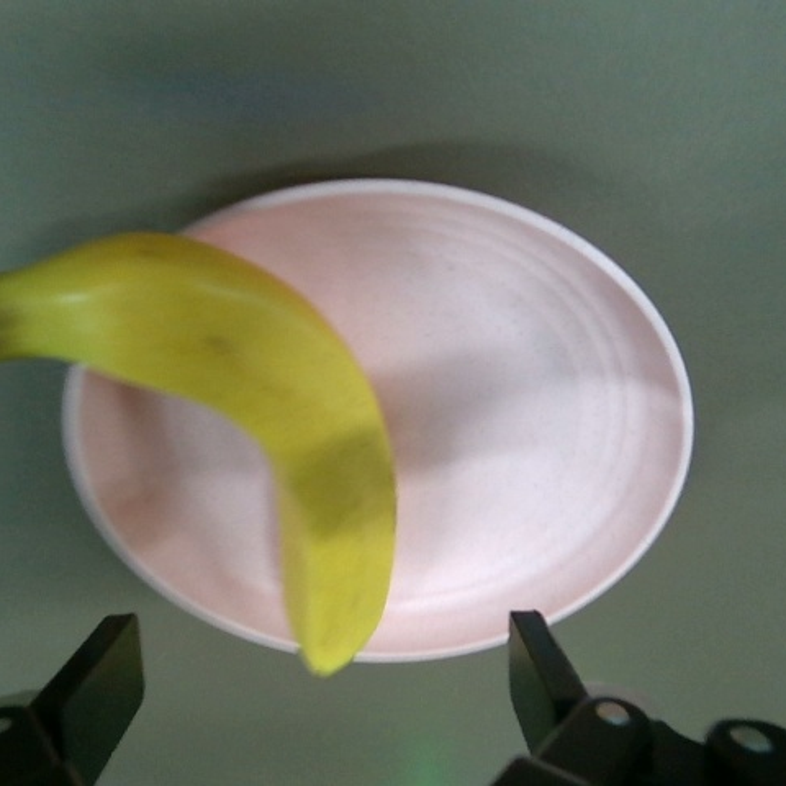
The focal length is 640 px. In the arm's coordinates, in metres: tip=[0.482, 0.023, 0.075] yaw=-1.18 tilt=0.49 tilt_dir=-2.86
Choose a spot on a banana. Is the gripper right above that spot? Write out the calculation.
Banana: pixel (154, 310)
Spot straight below the gripper: (337, 519)
Offset right in the image ≈ -0.040 m
Offset up in the image ≈ 0.075 m
Image right, in the arm's axes = (cos(yaw), sin(yaw)) = (cos(-1.18), sin(-1.18)) = (0.381, -0.925)
Image up, in the arm's axes = (-sin(yaw), cos(yaw)) = (0.925, 0.381)
Move = offset right * image right + offset up * image up = -0.040 * (0.381, -0.925) + 0.075 * (0.925, 0.381) = (0.054, 0.066) m
New position = tip + move = (0.482, 0.023) + (0.054, 0.066) = (0.536, 0.089) m
Distance to move = sqrt(0.054^2 + 0.066^2) = 0.085 m
Lined up (within 0.02 m)? 0.085 >= 0.02, so no
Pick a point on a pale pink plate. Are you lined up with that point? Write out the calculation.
Pale pink plate: pixel (524, 369)
Spot straight below the gripper: (337, 519)
Offset right in the image ≈ 0.059 m
Offset up in the image ≈ 0.032 m
Image right, in the arm's axes = (cos(yaw), sin(yaw)) = (cos(-1.18), sin(-1.18)) = (0.381, -0.925)
Image up, in the arm's axes = (-sin(yaw), cos(yaw)) = (0.925, 0.381)
Move = offset right * image right + offset up * image up = 0.059 * (0.381, -0.925) + 0.032 * (0.925, 0.381) = (0.052, -0.042) m
New position = tip + move = (0.482, 0.023) + (0.052, -0.042) = (0.534, -0.019) m
Distance to move = sqrt(0.052^2 + (-0.042)^2) = 0.067 m
Lined up (within 0.02 m)? 0.067 >= 0.02, so no
